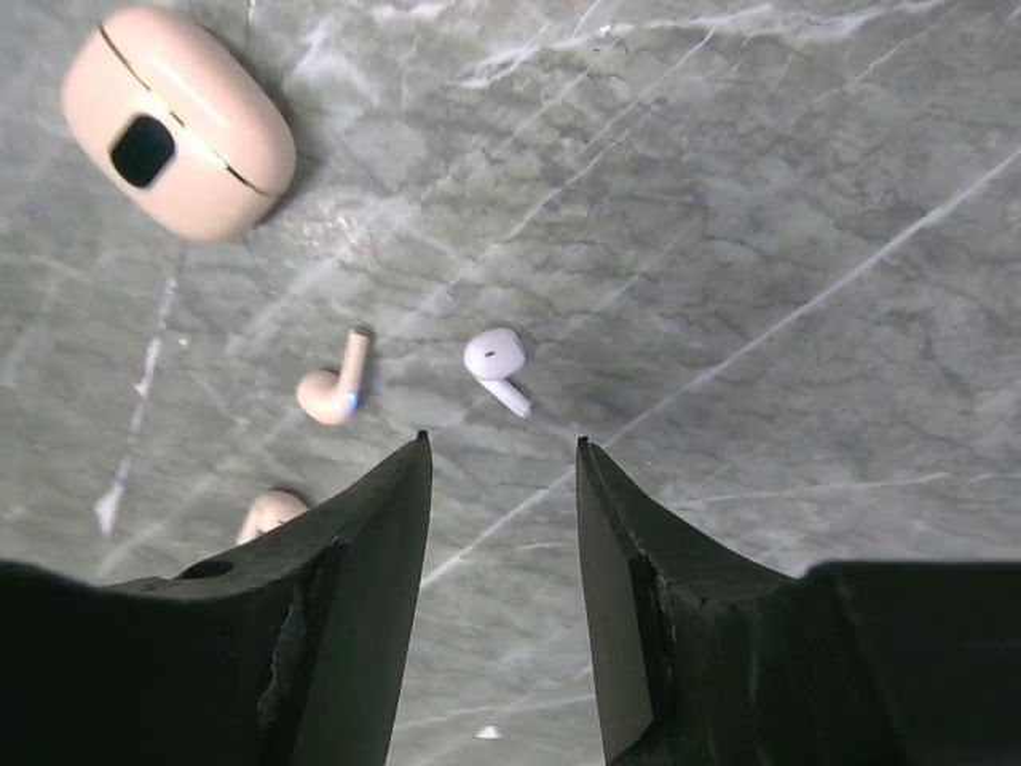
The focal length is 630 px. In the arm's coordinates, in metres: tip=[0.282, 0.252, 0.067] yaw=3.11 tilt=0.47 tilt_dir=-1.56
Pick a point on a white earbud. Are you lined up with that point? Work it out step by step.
White earbud: pixel (495, 355)
Spot straight below the gripper: (511, 370)
Offset right in the picture ≈ -0.005 m
Offset up in the picture ≈ 0.006 m
Picture right, in the arm's axes = (cos(yaw), sin(yaw)) = (cos(3.11), sin(3.11)) = (-1.000, 0.032)
Picture up, in the arm's axes = (-sin(yaw), cos(yaw)) = (-0.032, -1.000)
Move = offset right × picture right + offset up × picture up = -0.005 × (-1.000, 0.032) + 0.006 × (-0.032, -1.000) = (0.005, -0.006) m
Target = tip + move = (0.282, 0.252) + (0.005, -0.006) = (0.287, 0.246) m
Length of the move = √(0.005² + (-0.006)²) = 0.008 m
Lined up (within 0.02 m)? 0.008 < 0.02, so yes
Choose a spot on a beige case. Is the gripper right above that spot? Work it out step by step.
Beige case: pixel (165, 110)
Spot straight below the gripper: (511, 370)
Offset right in the picture ≈ -0.080 m
Offset up in the picture ≈ 0.077 m
Picture right, in the arm's axes = (cos(yaw), sin(yaw)) = (cos(3.11), sin(3.11)) = (-1.000, 0.032)
Picture up, in the arm's axes = (-sin(yaw), cos(yaw)) = (-0.032, -1.000)
Move = offset right × picture right + offset up × picture up = -0.080 × (-1.000, 0.032) + 0.077 × (-0.032, -1.000) = (0.078, -0.080) m
Target = tip + move = (0.282, 0.252) + (0.078, -0.080) = (0.360, 0.172) m
Length of the move = √(0.078² + (-0.080)²) = 0.112 m
Lined up (within 0.02 m)? 0.112 ≥ 0.02, so no
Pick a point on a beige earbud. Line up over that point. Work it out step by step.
Beige earbud: pixel (275, 509)
Spot straight below the gripper: (511, 370)
Offset right in the picture ≈ -0.081 m
Offset up in the picture ≈ -0.048 m
Picture right, in the arm's axes = (cos(yaw), sin(yaw)) = (cos(3.11), sin(3.11)) = (-1.000, 0.032)
Picture up, in the arm's axes = (-sin(yaw), cos(yaw)) = (-0.032, -1.000)
Move = offset right × picture right + offset up × picture up = -0.081 × (-1.000, 0.032) + (-0.048) × (-0.032, -1.000) = (0.083, 0.045) m
Target = tip + move = (0.282, 0.252) + (0.083, 0.045) = (0.365, 0.297) m
Length of the move = √(0.083² + 0.045²) = 0.094 m
Lined up already (within 0.02 m)? 0.094 ≥ 0.02, so no
